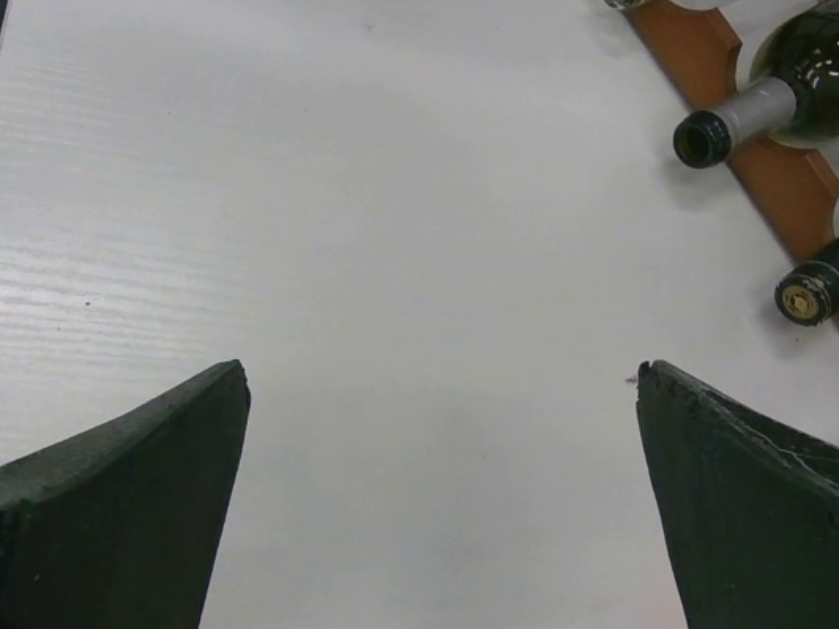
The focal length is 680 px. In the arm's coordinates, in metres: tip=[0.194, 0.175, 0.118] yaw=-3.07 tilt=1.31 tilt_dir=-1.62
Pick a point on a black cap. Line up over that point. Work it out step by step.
Black cap: pixel (816, 290)
Going straight down, the gripper lands at: (311, 454)
Gap right in the picture ≈ 0.226 m
Gap up in the picture ≈ 0.086 m
Picture right, in the arm's axes = (cos(yaw), sin(yaw)) = (cos(-3.07), sin(-3.07)) = (-0.997, -0.072)
Picture up, in the arm's axes = (-sin(yaw), cos(yaw)) = (0.072, -0.997)
Move = gap right · picture right + gap up · picture up = 0.226 · (-0.997, -0.072) + 0.086 · (0.072, -0.997) = (-0.219, -0.102) m
Target = tip + move = (0.194, 0.175) + (-0.219, -0.102) = (-0.025, 0.073) m
Distance to move = √((-0.219)² + (-0.102)²) = 0.242 m
Lined up to begin with (within 0.02 m)? 0.242 ≥ 0.02, so no
